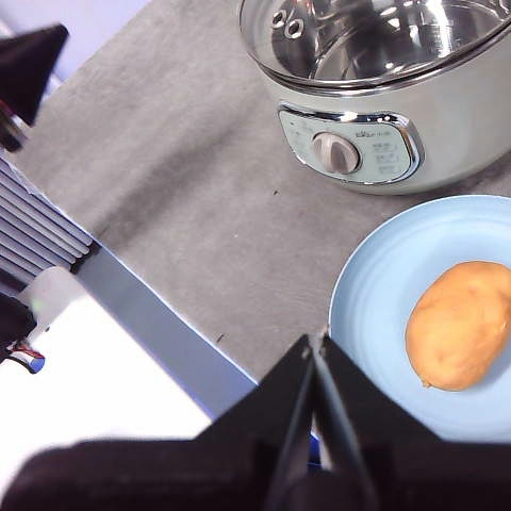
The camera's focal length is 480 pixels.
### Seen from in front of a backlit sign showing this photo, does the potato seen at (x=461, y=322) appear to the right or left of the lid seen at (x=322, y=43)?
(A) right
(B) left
A

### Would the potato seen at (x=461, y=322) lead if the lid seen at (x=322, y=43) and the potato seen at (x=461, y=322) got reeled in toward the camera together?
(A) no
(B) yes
B

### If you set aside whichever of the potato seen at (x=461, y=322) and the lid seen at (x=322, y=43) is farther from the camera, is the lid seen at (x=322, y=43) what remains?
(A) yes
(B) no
B

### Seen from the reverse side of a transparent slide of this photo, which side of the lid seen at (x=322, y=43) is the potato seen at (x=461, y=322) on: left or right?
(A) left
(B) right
A

